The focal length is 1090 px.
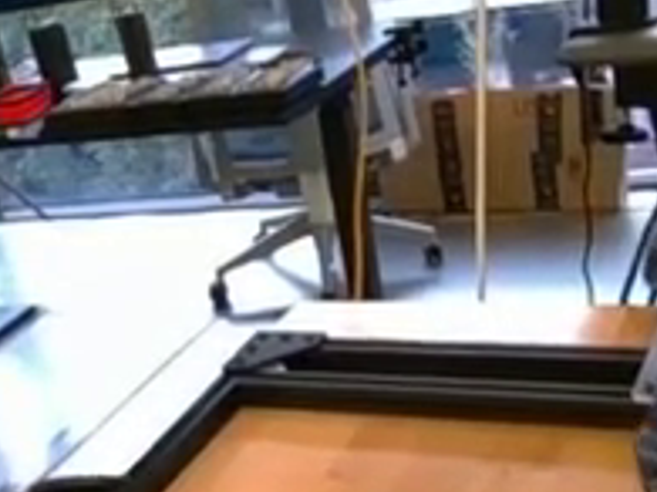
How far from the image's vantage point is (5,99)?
2578mm

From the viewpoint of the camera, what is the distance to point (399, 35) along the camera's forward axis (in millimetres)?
2829

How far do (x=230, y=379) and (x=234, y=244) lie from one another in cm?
314.7

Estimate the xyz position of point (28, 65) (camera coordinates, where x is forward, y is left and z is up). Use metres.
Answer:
(2.738, 0.749, 0.443)

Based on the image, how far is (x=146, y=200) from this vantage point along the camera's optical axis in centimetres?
434.7

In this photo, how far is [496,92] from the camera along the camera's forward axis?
142.61 inches

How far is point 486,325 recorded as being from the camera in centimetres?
86.1

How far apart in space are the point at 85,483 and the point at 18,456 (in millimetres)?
2244

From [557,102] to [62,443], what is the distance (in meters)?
1.873

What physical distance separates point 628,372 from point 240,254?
282.1cm

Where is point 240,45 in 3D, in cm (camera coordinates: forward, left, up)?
(277.4, 22.3, 49.0)

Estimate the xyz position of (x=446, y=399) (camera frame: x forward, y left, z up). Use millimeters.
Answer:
(750, -80, -106)

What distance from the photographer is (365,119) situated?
2704 mm

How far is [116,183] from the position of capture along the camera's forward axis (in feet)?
14.350

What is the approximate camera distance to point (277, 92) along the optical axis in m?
2.214

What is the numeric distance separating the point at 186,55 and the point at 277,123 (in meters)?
0.585

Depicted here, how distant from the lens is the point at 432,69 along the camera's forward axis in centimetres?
362.2

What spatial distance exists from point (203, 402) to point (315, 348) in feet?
0.353
